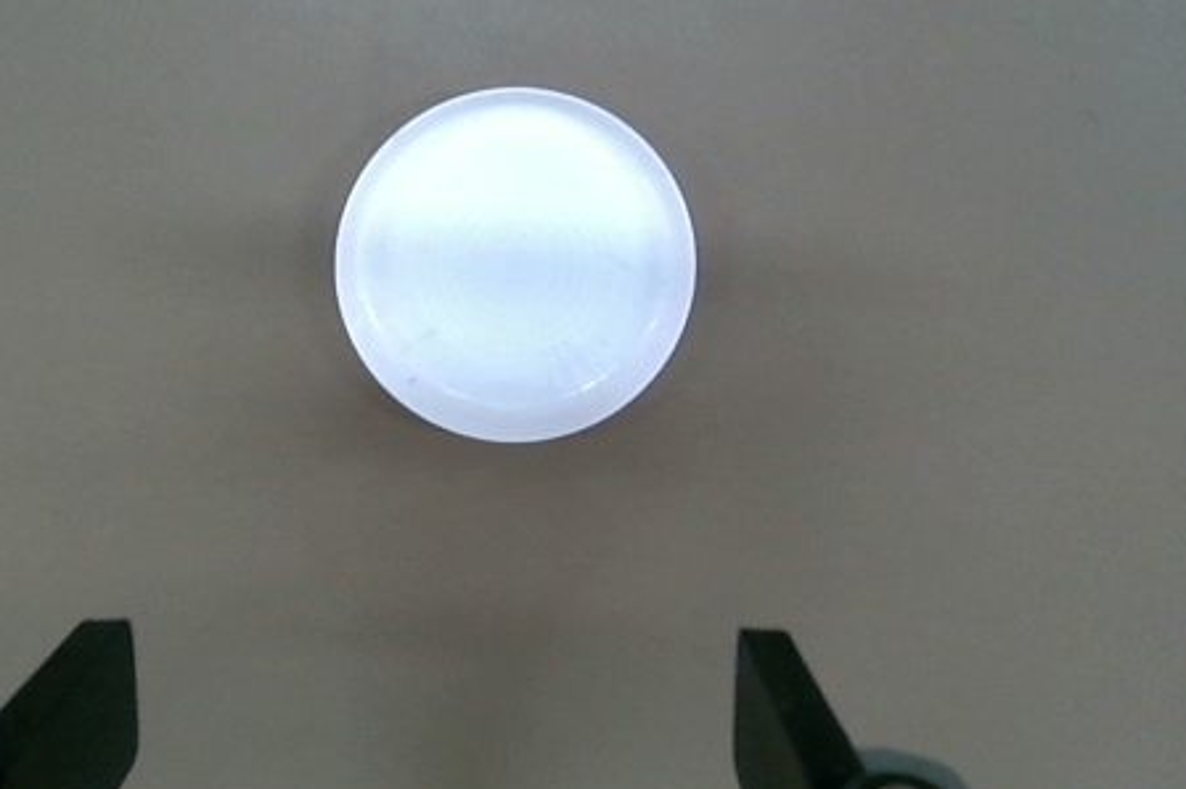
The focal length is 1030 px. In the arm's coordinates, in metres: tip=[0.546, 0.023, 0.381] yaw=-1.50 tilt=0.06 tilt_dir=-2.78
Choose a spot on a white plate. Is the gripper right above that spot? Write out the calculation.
White plate: at (514, 247)
Where the gripper would land: (471, 270)
Offset right in the image ≈ 0.022 m
Offset up in the image ≈ 0.011 m
Image right, in the arm's axes = (cos(yaw), sin(yaw)) = (cos(-1.50), sin(-1.50)) = (0.071, -0.997)
Image up, in the arm's axes = (-sin(yaw), cos(yaw)) = (0.997, 0.071)
Move = offset right × image right + offset up × image up = 0.022 × (0.071, -0.997) + 0.011 × (0.997, 0.071) = (0.013, -0.021) m
Target = tip + move = (0.546, 0.023) + (0.013, -0.021) = (0.559, 0.002) m
Length of the move = √(0.013² + (-0.021)²) = 0.025 m
Lined up (within 0.02 m)? 0.025 ≥ 0.02, so no
